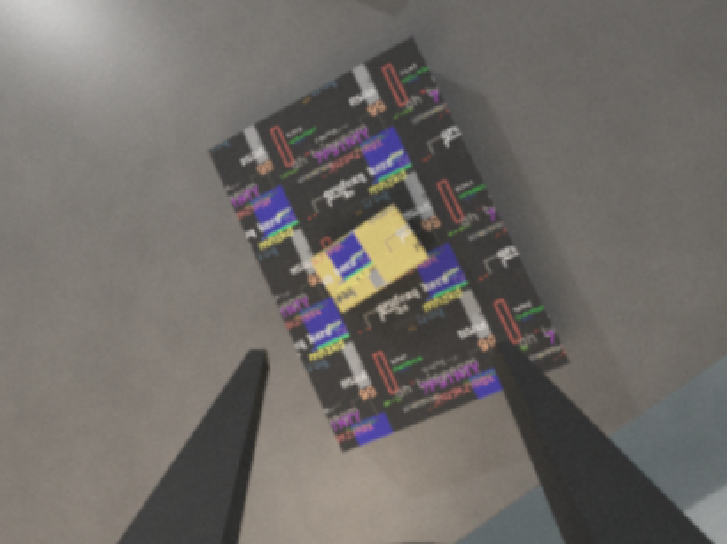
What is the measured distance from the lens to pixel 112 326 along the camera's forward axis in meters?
0.40

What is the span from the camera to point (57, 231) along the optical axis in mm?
407

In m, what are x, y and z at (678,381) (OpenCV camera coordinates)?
(0.220, 0.078, 0.344)

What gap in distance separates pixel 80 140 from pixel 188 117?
0.10 metres

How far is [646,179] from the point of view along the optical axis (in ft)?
1.15

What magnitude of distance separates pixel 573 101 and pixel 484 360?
0.20m

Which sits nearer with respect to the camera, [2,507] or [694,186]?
[694,186]

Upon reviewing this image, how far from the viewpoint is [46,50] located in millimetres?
410

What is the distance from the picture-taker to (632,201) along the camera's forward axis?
13.77 inches

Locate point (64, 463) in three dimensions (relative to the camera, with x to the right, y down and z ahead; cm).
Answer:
(-27.1, 17.4, 40.4)

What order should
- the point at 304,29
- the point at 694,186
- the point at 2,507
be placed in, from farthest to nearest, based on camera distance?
the point at 2,507, the point at 304,29, the point at 694,186

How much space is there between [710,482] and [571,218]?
9.99 inches

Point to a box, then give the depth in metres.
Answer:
[369,257], 0.310 metres

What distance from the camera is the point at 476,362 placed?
1.074 feet

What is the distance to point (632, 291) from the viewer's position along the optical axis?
1.145ft

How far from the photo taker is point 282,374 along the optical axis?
1.246ft

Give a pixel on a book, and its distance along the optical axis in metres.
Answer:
(341, 185), 0.341 metres

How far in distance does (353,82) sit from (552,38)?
14.8 cm
